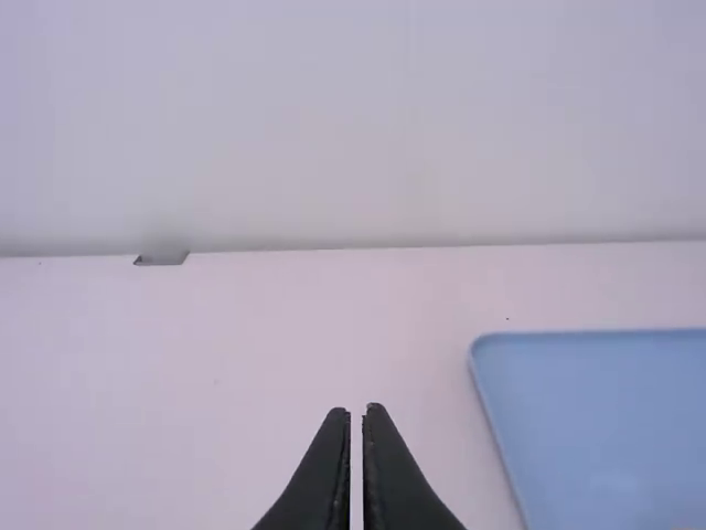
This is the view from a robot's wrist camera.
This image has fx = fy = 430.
### What's the distance to the spot at 440,158 from the camera position?
[A] 54.7 centimeters
[B] 114.5 centimeters
[C] 79.1 centimeters
A

### Looking at this photo, would you say the spot at 66,154 is nearer to the camera than the spot at 61,385?
[A] Yes
[B] No
B

### Please tell me whether the spot at 365,167 or the spot at 141,377 is farther from the camera.
[A] the spot at 365,167
[B] the spot at 141,377
A

### For this image, determine the depth of the spot at 136,435.
[A] 32.8 centimeters
[B] 46.7 centimeters
A

